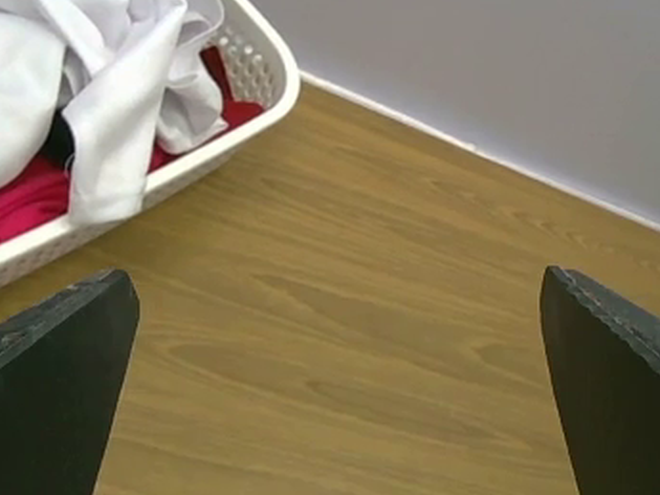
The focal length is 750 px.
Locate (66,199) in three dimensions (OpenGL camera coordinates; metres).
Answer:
(-0.145, 0.027, -0.417)

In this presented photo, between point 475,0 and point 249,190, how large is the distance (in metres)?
0.255

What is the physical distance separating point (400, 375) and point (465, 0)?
323 mm

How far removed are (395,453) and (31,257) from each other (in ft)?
0.869

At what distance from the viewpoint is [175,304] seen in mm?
503

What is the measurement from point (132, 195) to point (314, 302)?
18.4cm

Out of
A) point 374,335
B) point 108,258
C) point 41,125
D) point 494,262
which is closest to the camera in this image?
point 41,125

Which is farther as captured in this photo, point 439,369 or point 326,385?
point 439,369

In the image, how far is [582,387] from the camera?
12.5 cm

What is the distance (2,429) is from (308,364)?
0.425 metres

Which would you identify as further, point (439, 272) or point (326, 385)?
point (439, 272)

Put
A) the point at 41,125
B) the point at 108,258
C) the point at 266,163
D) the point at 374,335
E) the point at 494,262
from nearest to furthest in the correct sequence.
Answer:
the point at 41,125 → the point at 108,258 → the point at 374,335 → the point at 266,163 → the point at 494,262

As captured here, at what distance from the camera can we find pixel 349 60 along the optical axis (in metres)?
0.692

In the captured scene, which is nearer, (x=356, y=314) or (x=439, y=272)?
(x=356, y=314)

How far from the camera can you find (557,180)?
78.4 cm

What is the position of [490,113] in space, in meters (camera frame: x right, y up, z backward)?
(0.159, 0.133, -0.729)

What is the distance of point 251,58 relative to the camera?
57.7cm

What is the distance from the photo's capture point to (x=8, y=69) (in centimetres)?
38.7

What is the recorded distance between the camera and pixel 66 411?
12.2 cm

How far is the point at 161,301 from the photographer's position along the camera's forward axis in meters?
0.500

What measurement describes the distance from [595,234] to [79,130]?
1.819 feet

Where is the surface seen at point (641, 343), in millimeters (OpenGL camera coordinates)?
(43, -13, -101)

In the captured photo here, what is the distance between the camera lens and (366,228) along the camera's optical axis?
0.621 meters
